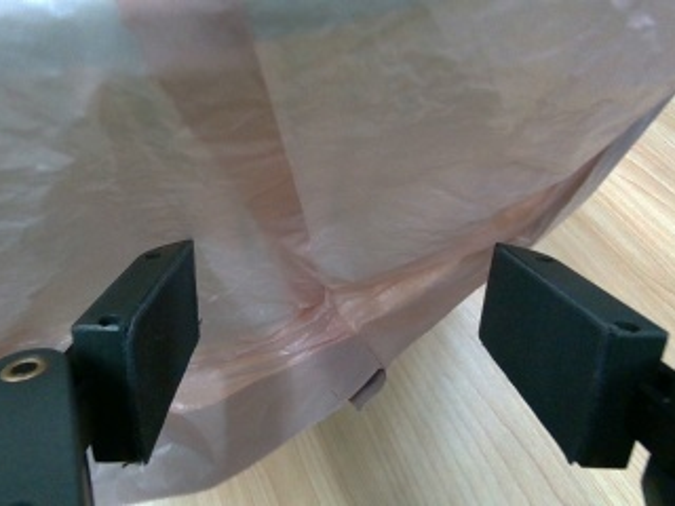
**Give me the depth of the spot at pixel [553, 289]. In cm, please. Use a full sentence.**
The camera is separated from the spot at pixel [553, 289] by 8.4 centimeters.

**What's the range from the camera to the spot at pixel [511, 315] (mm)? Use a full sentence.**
In camera coordinates, the spot at pixel [511, 315] has a depth of 97 millimeters.

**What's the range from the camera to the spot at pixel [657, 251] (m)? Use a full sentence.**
The range from the camera to the spot at pixel [657, 251] is 0.349 meters.

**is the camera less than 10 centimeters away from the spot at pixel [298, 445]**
Nope.

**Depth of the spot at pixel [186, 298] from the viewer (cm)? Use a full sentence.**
Along the camera's viewing axis, the spot at pixel [186, 298] is 9.0 centimeters out.

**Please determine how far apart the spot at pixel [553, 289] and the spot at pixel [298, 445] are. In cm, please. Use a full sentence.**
As the crow flies, the spot at pixel [553, 289] to the spot at pixel [298, 445] is 20.9 centimeters.

